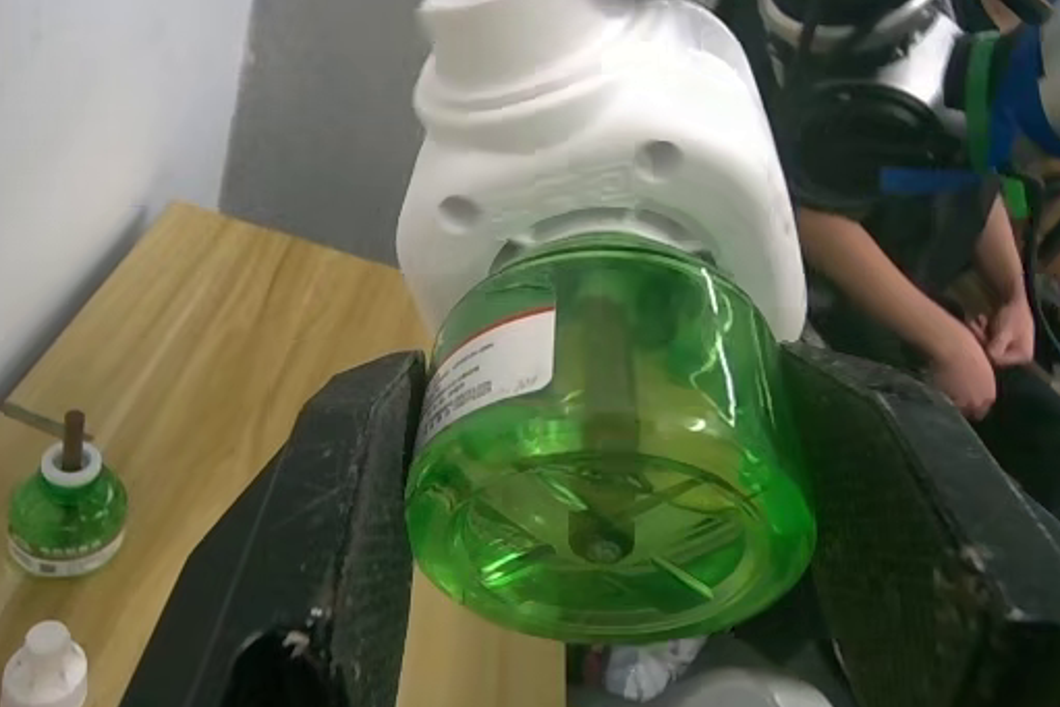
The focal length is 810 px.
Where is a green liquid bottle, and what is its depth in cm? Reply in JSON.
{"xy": [600, 440], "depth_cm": 7.6}
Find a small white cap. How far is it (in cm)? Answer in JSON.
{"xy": [42, 676], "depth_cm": 29.8}
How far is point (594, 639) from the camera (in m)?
0.095
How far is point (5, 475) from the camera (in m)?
0.371
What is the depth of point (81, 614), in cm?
33.5
